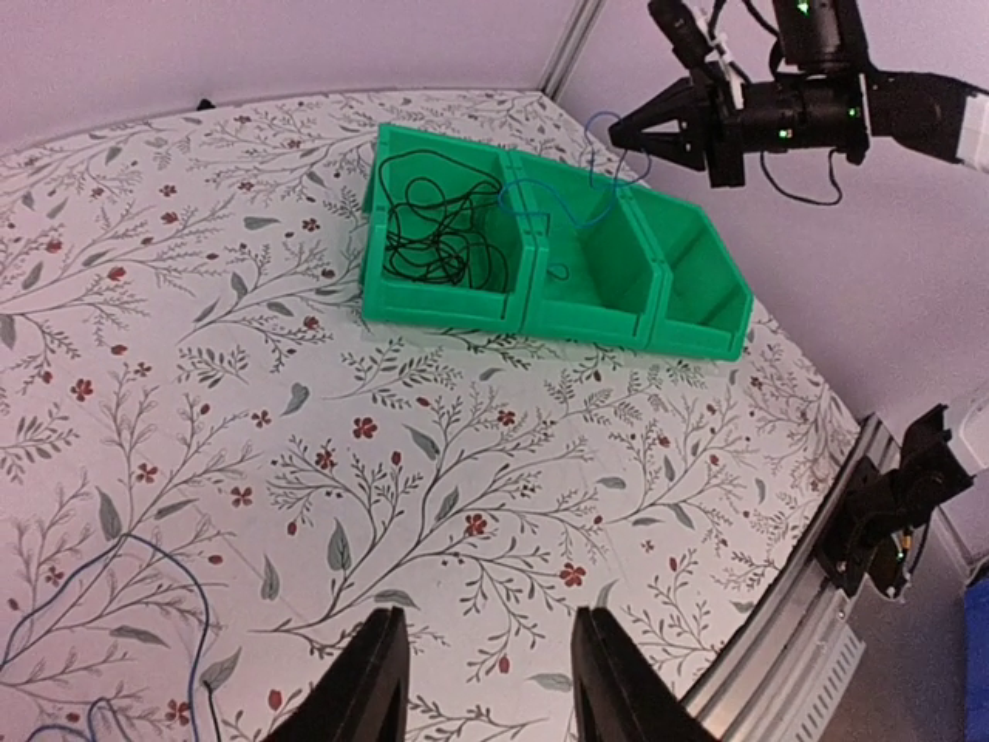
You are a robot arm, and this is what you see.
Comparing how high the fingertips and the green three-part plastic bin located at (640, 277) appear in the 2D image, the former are lower.
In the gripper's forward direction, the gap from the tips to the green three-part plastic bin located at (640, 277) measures 15 in.
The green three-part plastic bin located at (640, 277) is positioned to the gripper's right.
